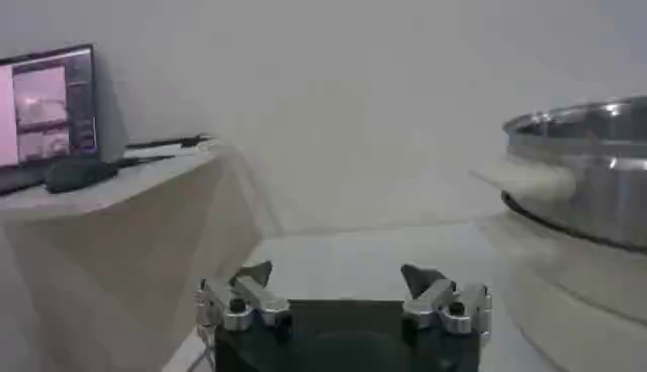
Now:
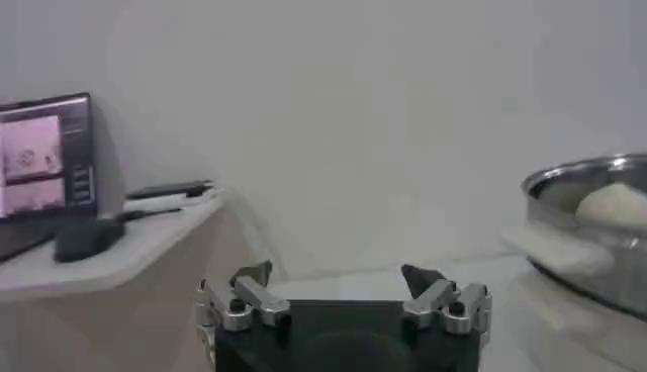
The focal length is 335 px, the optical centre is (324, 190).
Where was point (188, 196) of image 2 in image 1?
[182, 146]
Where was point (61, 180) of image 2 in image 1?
[66, 129]
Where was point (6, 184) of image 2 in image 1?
[18, 133]
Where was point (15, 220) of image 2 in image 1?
[26, 167]
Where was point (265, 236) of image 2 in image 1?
[259, 190]
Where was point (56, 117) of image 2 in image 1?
[61, 69]
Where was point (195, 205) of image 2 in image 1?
[188, 155]
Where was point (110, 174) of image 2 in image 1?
[113, 126]
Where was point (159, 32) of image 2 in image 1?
out of view
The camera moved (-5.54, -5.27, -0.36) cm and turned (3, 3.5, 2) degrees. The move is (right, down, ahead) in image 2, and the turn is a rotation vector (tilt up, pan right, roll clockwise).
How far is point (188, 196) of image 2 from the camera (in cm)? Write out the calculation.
Same point in image 1: (182, 146)
Lens distortion: small
With the camera's turn undone = (182, 146) rotated by (-3, -3.5, -2) degrees = (157, 168)
Disparity in x = 157 − 188 = -31 px
Pixels from centre = 157 − 324 = -167 px
Depth = (focal length × move right − pixels from centre × move ahead) ÷ disparity = (335 × (-5.54) − (-167) × (-0.36)) ÷ (-31) = (-1855.9 − 60.12) ÷ (-31) = -1916.02 ÷ (-31) = 61.8 cm
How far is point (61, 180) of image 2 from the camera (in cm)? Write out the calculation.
Same point in image 1: (66, 129)
Lens distortion: small
With the camera's turn undone = (66, 129) rotated by (-3, -3.5, -2) degrees = (32, 154)
Disparity in x = 32 − 61 = -29 px
Pixels from centre = 32 − 324 = -292 px
Depth = (focal length × move right − pixels from centre × move ahead) ÷ disparity = (335 × (-5.54) − (-292) × (-0.36)) ÷ (-29) = (-1855.9 − 105.12) ÷ (-29) = -1961.02 ÷ (-29) = 67.6 cm
